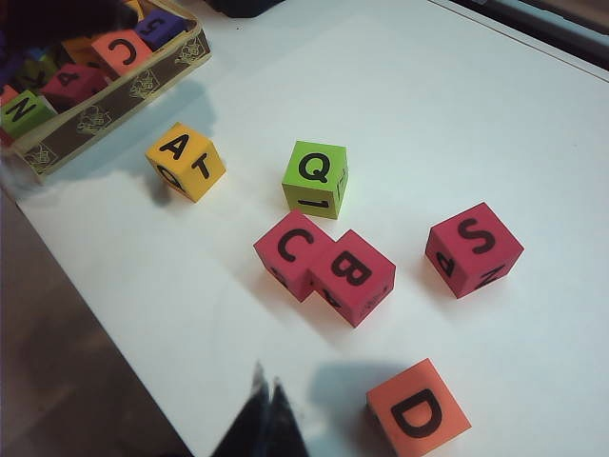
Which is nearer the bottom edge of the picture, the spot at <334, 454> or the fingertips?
the spot at <334, 454>
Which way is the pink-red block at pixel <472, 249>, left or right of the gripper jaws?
right
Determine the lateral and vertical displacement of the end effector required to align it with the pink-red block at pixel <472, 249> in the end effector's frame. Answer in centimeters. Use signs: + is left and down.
(-13.2, 11.2)
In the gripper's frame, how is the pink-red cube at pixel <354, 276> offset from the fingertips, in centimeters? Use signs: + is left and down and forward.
(-4.0, 13.2, 21.2)
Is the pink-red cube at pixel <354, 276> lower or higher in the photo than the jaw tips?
higher
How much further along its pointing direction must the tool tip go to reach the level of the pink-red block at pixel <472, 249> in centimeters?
22.3
